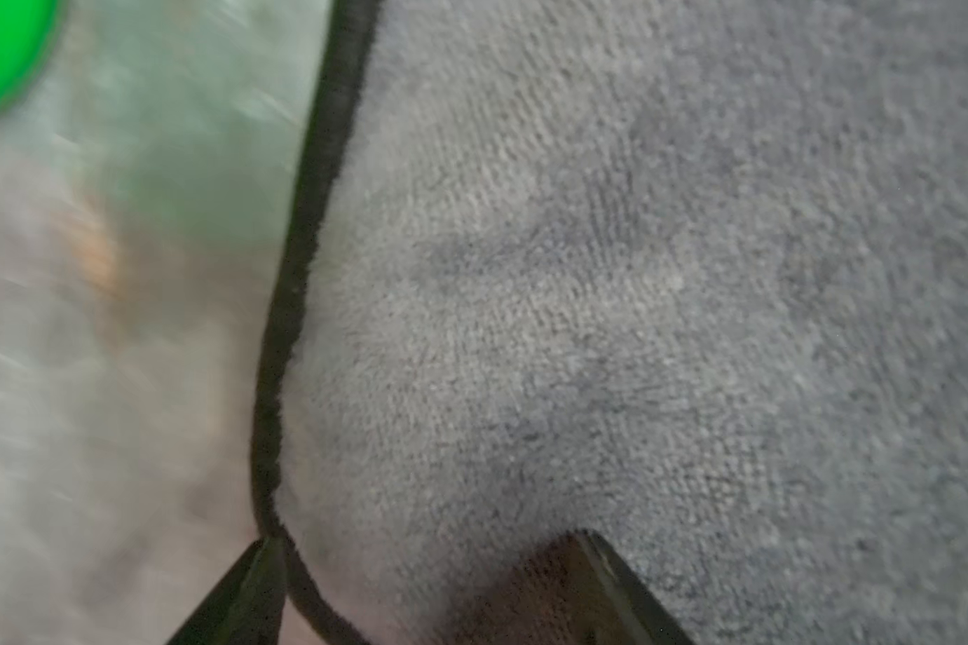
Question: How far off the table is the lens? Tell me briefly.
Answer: The camera is at 9.0 cm.

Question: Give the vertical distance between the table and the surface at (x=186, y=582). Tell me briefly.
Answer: It's 0.0 cm up.

